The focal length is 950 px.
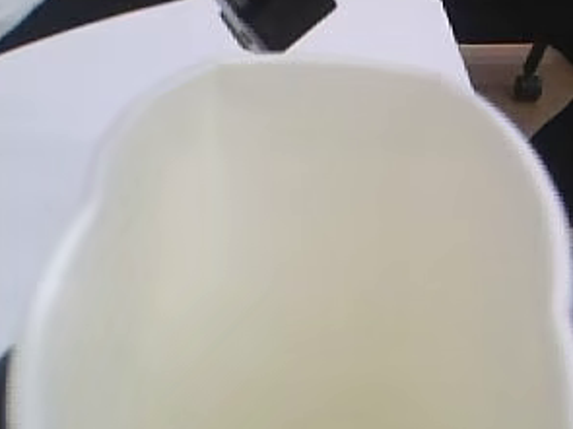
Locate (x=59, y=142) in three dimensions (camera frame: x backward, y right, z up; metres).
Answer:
(-0.487, -0.116, 0.037)

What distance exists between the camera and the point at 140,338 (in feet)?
0.408

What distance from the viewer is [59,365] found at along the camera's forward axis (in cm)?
9.6

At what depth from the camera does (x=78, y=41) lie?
570mm

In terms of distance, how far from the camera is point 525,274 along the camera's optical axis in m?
0.110

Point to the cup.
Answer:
[305,340]

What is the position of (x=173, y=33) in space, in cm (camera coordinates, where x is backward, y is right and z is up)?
(-58.3, -7.0, 11.1)

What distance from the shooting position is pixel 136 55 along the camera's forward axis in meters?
0.559

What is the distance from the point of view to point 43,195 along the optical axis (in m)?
0.453

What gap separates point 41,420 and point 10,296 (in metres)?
0.326

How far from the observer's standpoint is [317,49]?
0.576m

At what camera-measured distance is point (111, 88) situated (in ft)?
1.735

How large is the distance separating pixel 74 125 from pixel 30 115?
25mm
